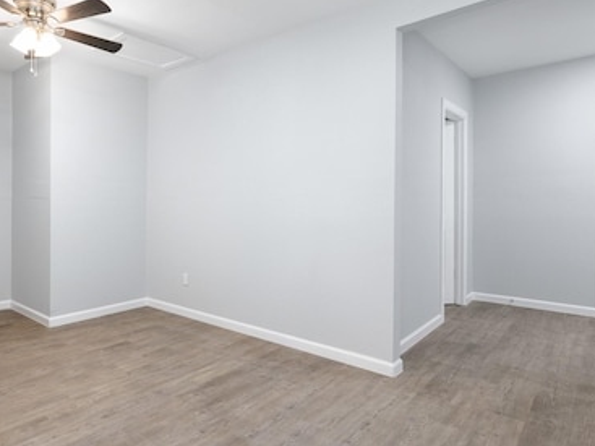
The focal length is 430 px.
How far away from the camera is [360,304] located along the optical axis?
3425 millimetres

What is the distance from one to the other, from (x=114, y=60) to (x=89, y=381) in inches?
123

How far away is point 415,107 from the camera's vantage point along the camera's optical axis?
3869 millimetres

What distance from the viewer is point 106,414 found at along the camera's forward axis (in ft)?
7.99

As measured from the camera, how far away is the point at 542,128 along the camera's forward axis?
537 centimetres

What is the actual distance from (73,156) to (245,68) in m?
1.98

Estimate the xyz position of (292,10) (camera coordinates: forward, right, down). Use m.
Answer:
(3.28, -0.06, -1.66)

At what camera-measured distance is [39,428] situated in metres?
2.22

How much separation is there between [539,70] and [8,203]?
6222mm

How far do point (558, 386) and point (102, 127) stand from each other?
177 inches

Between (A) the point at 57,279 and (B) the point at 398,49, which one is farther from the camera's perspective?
(A) the point at 57,279

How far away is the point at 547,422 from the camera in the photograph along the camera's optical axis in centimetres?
282

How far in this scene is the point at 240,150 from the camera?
160 inches

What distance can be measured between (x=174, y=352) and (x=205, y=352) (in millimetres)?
256

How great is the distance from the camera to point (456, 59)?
188 inches

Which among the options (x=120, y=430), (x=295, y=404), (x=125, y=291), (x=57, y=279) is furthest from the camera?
(x=125, y=291)

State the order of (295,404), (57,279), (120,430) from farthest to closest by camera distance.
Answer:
1. (57,279)
2. (295,404)
3. (120,430)

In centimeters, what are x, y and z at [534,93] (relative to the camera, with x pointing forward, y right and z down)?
(539, 261, -150)

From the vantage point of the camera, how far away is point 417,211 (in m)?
3.99

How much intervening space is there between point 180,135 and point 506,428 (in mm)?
3677

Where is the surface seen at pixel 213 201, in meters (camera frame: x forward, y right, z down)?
(4.31, -0.89, -0.22)

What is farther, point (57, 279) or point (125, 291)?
point (125, 291)

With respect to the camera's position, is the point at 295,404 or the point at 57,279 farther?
the point at 57,279
